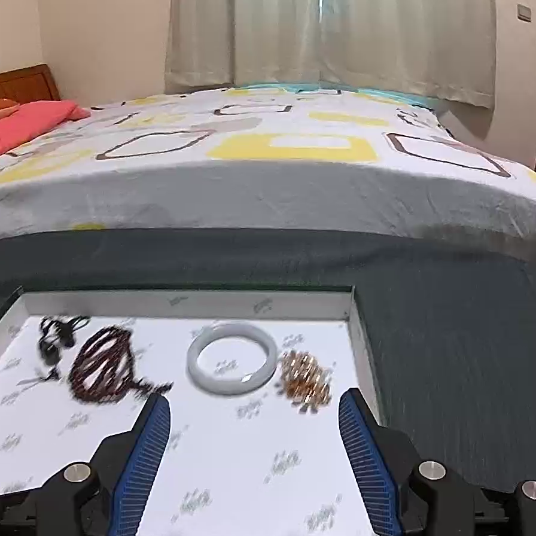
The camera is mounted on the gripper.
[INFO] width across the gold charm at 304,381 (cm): 3.5
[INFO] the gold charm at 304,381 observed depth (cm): 25.1
